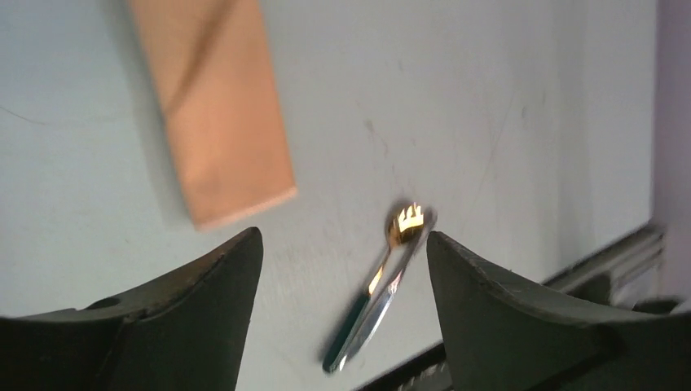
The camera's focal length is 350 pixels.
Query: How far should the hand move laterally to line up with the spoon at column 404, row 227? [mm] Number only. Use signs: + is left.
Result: -63
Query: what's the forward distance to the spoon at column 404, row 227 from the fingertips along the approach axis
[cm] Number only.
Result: 13
